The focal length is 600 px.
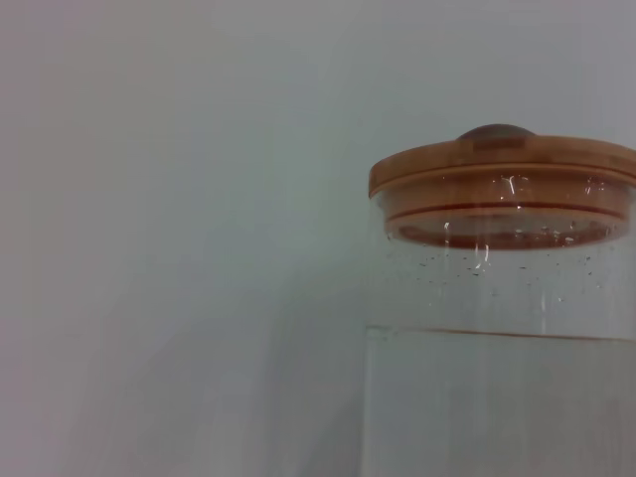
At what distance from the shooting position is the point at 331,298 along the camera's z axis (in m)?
0.448

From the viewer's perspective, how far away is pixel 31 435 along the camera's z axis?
40.3 centimetres

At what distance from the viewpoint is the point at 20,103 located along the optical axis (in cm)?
44.2

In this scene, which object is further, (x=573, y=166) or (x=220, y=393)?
(x=220, y=393)

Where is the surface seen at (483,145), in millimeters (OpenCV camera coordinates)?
(81, -45, 286)

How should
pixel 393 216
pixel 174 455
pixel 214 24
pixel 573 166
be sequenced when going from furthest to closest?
1. pixel 214 24
2. pixel 174 455
3. pixel 393 216
4. pixel 573 166

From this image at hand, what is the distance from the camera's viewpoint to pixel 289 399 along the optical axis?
43.1cm

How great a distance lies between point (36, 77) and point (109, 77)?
0.052 m

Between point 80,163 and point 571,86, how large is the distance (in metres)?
0.395

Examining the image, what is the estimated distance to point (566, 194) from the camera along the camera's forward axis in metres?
0.283

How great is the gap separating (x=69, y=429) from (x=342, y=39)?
352 millimetres

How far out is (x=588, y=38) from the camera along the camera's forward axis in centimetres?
51.8

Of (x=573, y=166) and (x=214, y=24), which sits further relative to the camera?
(x=214, y=24)

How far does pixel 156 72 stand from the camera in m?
0.462

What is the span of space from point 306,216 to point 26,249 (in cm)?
19.9

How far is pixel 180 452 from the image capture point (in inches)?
16.29

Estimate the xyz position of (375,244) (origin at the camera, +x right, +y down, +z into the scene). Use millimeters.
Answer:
(47, 3, 441)

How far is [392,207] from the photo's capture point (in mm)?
332

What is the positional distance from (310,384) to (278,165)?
0.540 ft

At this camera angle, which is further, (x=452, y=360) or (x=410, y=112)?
(x=410, y=112)

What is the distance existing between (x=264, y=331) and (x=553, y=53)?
0.333m

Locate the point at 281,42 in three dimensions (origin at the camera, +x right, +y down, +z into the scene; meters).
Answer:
(-0.023, -0.158, 0.481)

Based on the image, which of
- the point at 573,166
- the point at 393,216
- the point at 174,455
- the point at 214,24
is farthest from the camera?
the point at 214,24
